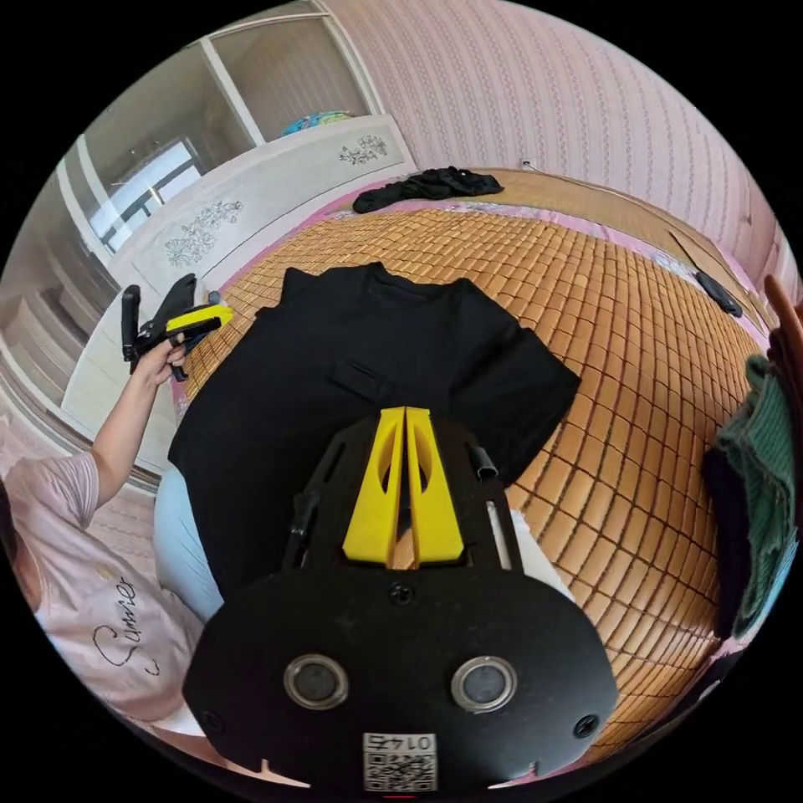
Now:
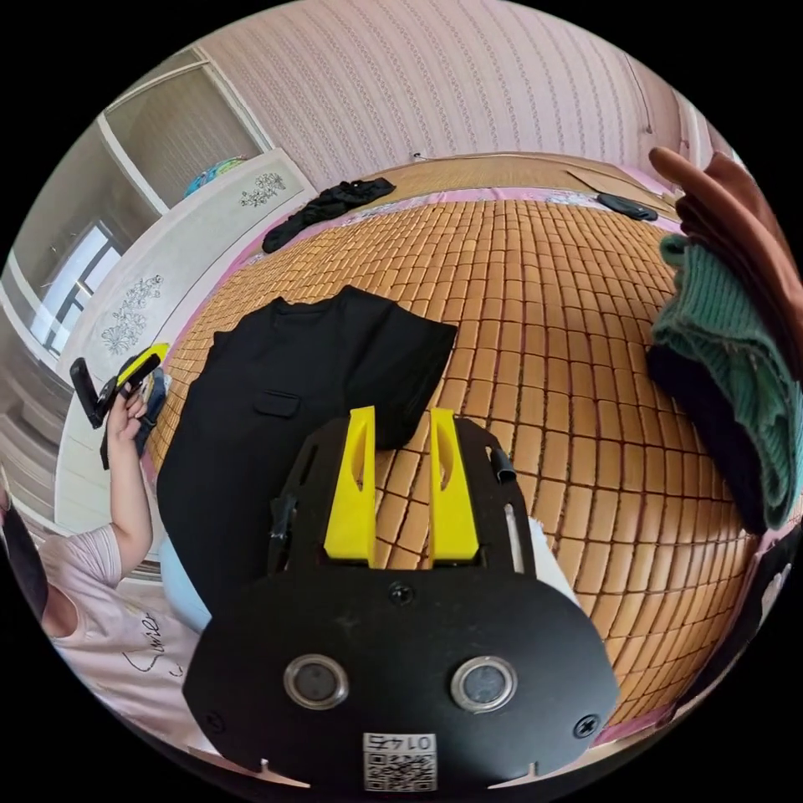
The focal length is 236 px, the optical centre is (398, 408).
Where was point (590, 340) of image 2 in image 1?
[668, 421]
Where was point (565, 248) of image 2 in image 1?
[664, 318]
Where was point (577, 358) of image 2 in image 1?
[654, 434]
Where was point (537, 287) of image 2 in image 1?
[637, 350]
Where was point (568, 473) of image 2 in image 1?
[620, 537]
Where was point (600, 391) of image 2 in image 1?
[663, 472]
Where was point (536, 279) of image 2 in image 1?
[637, 342]
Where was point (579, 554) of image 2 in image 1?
[603, 608]
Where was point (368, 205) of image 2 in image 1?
[474, 198]
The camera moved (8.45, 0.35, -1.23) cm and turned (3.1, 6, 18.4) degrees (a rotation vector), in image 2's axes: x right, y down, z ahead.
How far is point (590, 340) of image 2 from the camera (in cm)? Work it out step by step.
Match in image 1: (668, 421)
Lens distortion: too large to triangulate
Depth by eye ≈ 24.4 cm
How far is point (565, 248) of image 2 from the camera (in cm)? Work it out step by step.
Match in image 1: (664, 318)
Lens distortion: too large to triangulate
Depth by eye ≈ 32.9 cm
